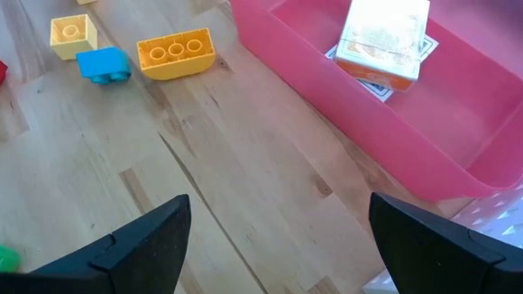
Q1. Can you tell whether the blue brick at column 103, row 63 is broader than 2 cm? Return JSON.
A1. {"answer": true}

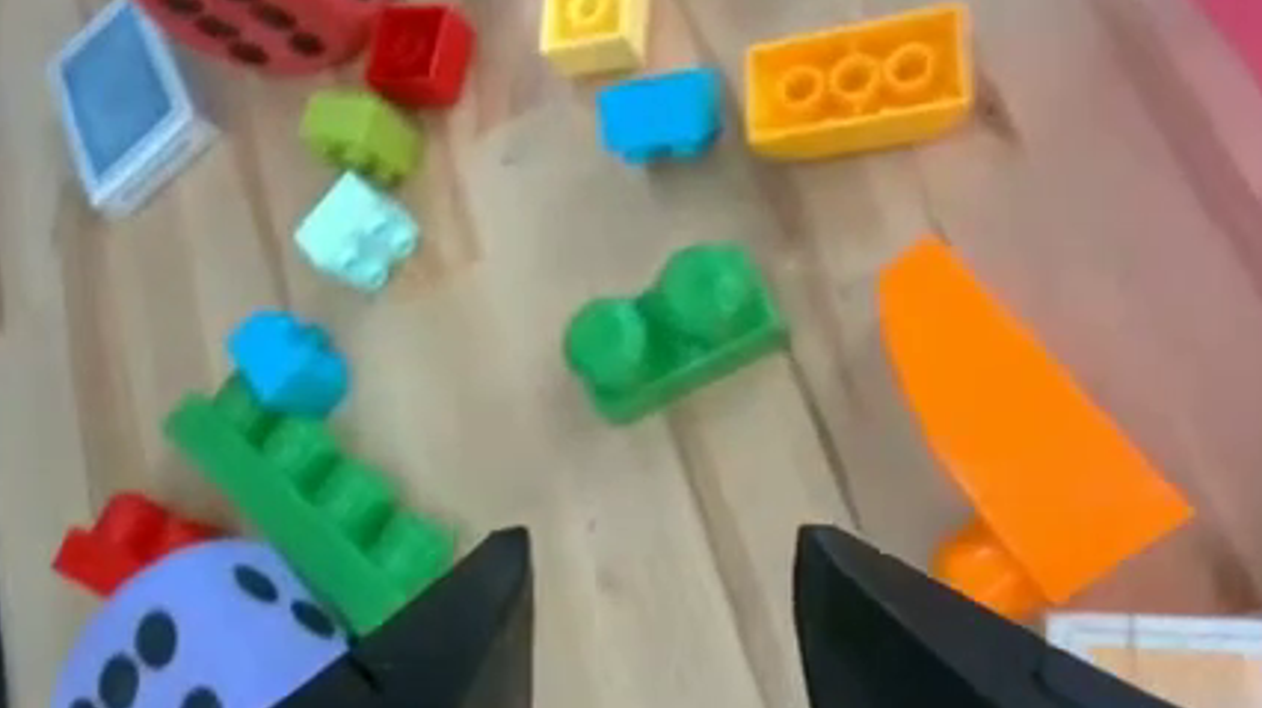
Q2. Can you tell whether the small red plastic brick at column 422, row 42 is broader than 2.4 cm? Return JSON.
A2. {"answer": true}

